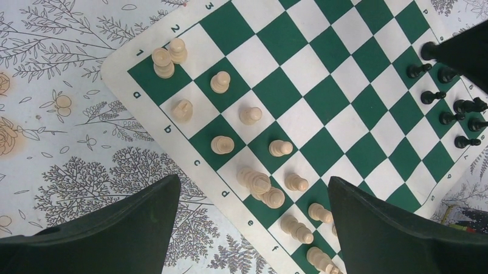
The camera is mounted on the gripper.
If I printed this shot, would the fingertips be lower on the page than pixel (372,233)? no
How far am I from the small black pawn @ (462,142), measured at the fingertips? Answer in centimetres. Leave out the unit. 29.9
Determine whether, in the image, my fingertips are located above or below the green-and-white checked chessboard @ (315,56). below
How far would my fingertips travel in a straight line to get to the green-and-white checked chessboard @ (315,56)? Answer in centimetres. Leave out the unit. 16.7
